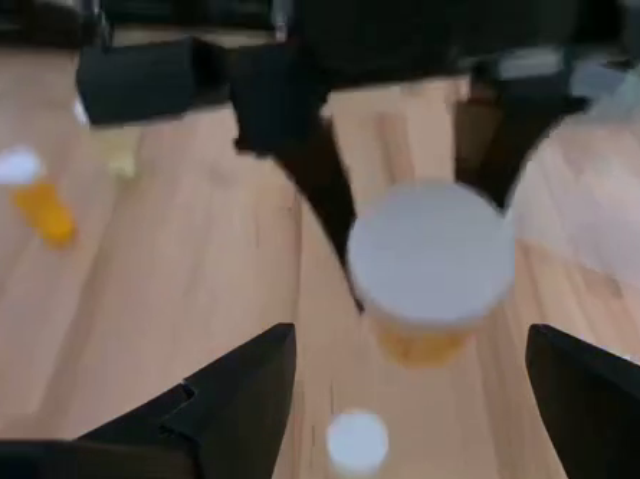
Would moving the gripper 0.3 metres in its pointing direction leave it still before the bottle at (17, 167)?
No
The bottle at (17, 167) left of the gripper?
Yes
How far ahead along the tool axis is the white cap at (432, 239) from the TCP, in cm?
~3.1 centimetres
